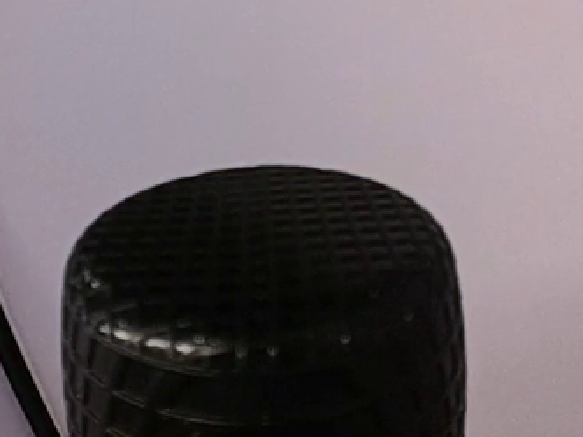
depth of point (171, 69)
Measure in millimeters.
609mm.
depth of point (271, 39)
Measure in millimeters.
547mm.
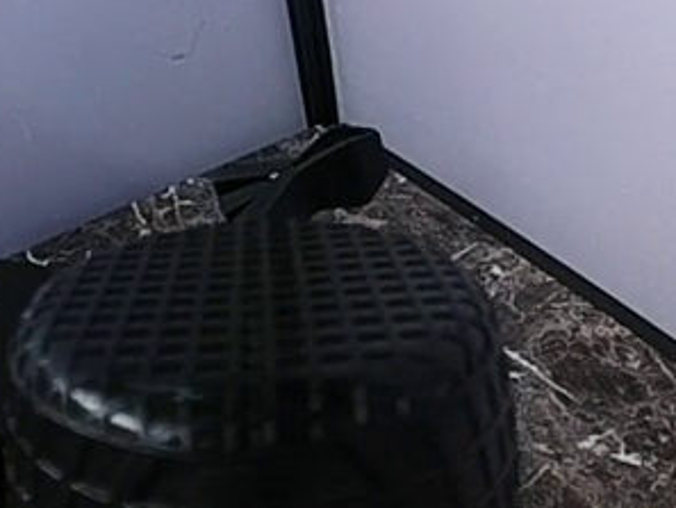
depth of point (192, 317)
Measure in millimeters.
62mm.
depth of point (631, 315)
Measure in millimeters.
572mm.
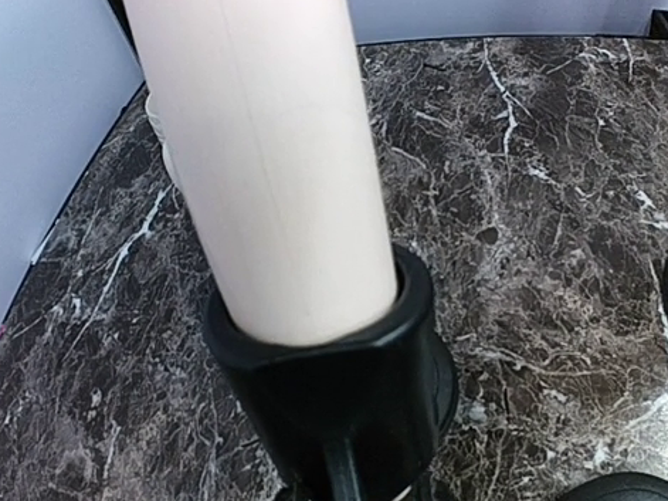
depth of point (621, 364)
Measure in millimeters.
265mm.
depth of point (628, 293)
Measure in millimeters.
290mm.
